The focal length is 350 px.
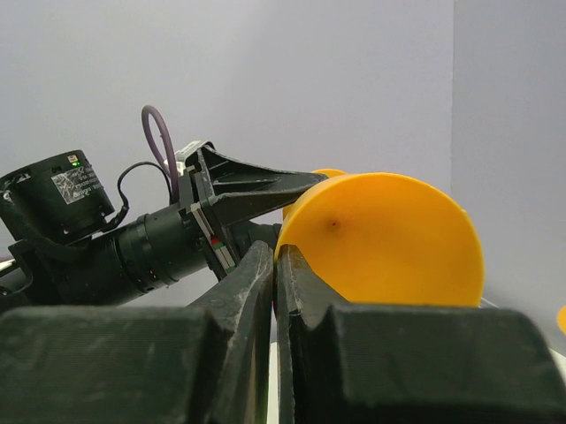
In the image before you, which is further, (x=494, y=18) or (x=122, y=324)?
(x=494, y=18)

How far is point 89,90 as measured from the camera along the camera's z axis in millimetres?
527

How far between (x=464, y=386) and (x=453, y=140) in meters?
0.859

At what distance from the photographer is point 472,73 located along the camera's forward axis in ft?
2.274

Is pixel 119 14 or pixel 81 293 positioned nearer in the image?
pixel 81 293

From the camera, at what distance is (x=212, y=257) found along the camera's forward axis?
0.793ft

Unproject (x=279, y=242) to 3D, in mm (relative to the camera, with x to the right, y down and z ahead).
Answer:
(-1, 13, 137)

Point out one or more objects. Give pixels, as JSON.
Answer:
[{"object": "glass", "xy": [389, 238]}]

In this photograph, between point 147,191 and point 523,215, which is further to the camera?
point 523,215

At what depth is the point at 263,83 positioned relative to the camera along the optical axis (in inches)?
23.96

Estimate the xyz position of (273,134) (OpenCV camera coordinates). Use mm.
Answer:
(-13, -138, 641)

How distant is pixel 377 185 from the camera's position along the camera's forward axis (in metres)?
0.141

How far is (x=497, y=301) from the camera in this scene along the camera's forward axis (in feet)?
2.553

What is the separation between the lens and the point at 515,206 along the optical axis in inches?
26.77

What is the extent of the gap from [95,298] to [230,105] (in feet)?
1.411

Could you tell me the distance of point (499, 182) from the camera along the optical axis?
0.700 m

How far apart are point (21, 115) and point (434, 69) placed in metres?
0.749

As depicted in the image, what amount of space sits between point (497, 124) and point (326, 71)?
0.351 m
